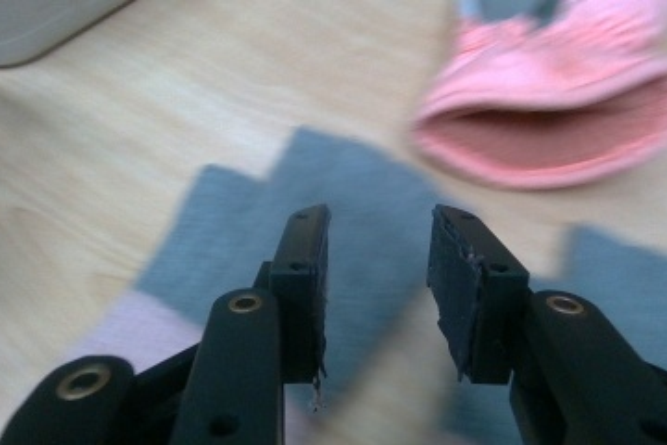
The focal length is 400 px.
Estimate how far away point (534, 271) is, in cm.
16.0
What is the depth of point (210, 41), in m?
0.240
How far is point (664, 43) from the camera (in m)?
0.227
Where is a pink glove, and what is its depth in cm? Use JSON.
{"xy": [558, 104], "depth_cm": 14.2}
